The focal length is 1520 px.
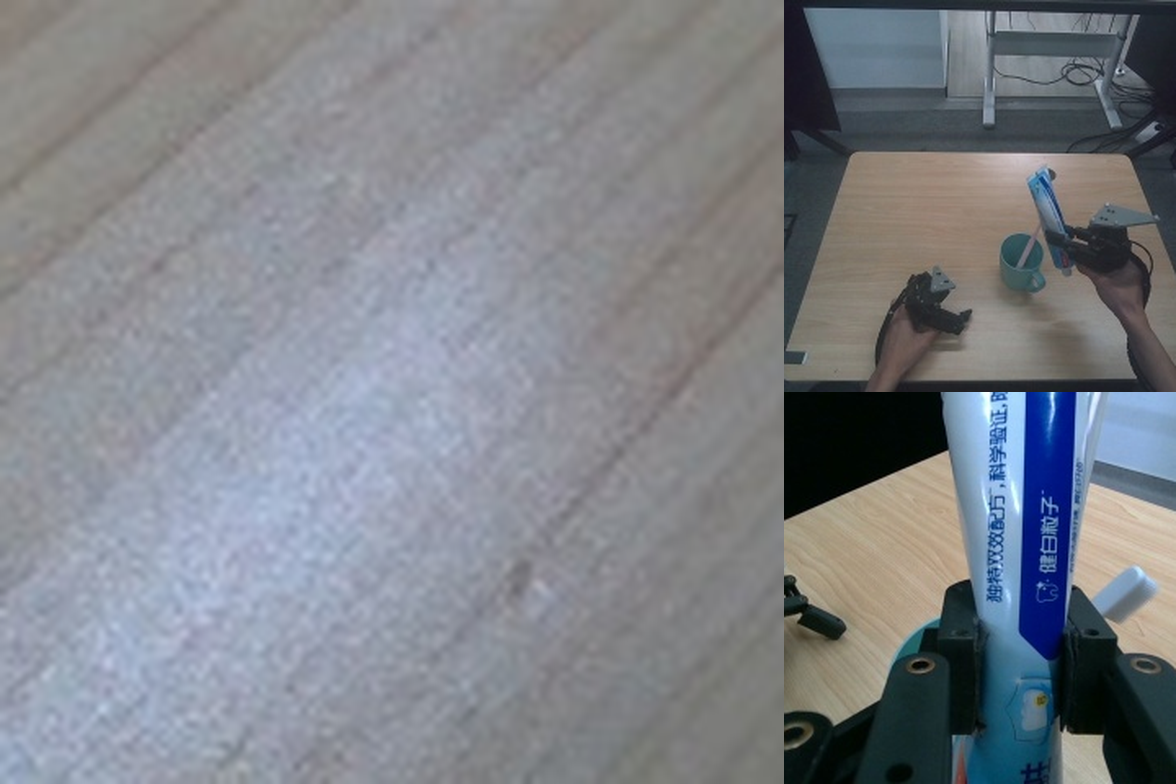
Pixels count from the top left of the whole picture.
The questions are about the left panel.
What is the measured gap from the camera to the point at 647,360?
105mm

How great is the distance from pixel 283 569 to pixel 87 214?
1.19 inches

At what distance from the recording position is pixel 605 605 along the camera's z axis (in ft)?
0.320

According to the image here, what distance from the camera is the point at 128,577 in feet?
0.321

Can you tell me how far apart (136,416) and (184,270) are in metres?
0.012

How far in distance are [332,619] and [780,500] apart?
31mm

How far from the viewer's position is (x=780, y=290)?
107 mm

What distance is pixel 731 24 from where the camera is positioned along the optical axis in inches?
4.57

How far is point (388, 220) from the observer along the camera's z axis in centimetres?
10.9

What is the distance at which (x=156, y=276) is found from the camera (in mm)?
107

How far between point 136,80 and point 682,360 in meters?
0.045

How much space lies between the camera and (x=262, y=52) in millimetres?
114

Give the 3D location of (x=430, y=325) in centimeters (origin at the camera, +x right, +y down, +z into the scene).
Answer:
(0.3, -0.5, 10.6)

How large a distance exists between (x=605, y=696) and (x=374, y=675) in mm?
15

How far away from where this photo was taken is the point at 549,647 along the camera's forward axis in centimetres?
9.6

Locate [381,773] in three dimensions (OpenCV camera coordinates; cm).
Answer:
(-0.1, 2.4, 9.3)

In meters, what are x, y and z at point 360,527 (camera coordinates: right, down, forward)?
(-0.002, 0.009, 0.099)

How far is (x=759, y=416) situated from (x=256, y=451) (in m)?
0.034
